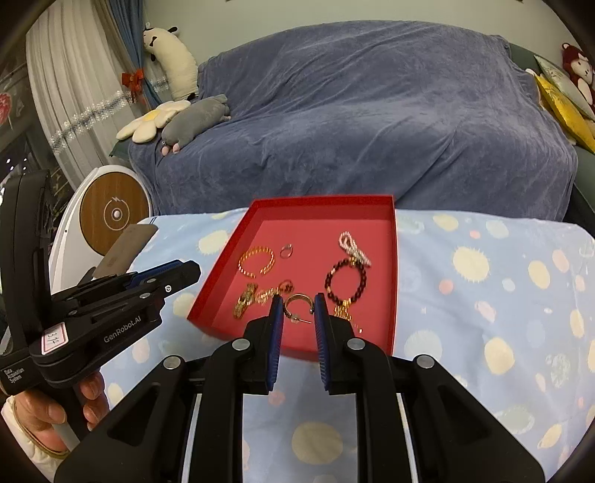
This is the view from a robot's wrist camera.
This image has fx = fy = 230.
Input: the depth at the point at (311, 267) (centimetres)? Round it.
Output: 33 cm.
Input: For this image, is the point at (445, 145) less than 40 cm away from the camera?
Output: No.
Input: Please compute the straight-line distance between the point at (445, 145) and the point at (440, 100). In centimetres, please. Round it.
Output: 34 cm.
